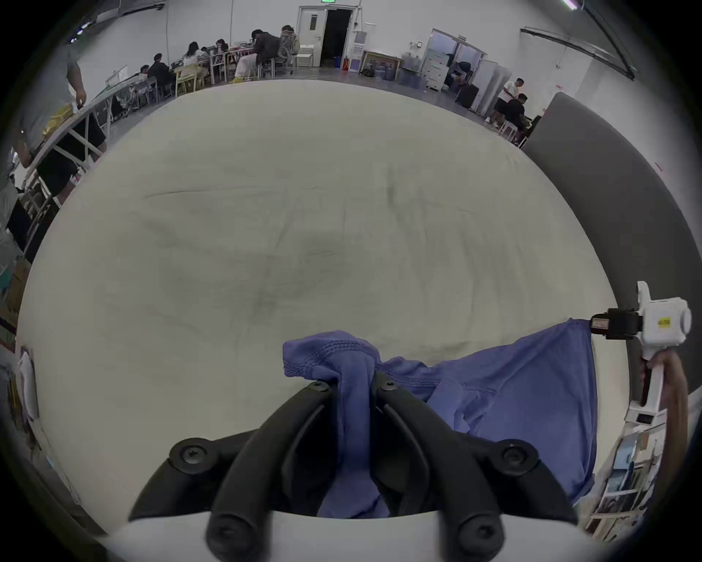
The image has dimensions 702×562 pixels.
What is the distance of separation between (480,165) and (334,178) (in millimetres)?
439

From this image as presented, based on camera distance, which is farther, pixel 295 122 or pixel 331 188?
pixel 295 122

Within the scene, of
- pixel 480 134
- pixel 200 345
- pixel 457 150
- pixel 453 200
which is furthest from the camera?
pixel 480 134

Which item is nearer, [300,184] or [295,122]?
[300,184]

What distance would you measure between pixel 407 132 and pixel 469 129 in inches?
19.87

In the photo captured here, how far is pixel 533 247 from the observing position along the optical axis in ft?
1.120

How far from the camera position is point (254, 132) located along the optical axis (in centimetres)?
33.7

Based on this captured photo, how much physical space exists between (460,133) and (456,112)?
461.6cm

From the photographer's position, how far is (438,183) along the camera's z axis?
0.344m

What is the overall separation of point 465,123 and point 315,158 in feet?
2.920

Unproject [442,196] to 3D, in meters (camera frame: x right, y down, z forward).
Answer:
(0.164, -0.152, 0.331)

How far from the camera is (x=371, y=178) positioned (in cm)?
31.2

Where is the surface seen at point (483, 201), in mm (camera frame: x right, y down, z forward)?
(273, -166, 356)

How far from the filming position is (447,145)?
456 millimetres

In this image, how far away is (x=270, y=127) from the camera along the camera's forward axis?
353mm

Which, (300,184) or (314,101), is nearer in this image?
(300,184)

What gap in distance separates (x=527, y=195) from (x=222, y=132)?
0.829m

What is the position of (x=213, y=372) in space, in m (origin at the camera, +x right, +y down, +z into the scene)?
(-0.140, 0.092, 0.170)

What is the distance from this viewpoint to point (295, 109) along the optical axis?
1.397 feet

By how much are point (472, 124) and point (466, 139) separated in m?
0.394

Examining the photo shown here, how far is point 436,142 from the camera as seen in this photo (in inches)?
17.53

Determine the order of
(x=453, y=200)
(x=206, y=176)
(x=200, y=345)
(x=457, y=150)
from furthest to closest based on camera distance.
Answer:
(x=457, y=150) → (x=453, y=200) → (x=206, y=176) → (x=200, y=345)

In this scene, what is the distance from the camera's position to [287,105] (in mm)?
440
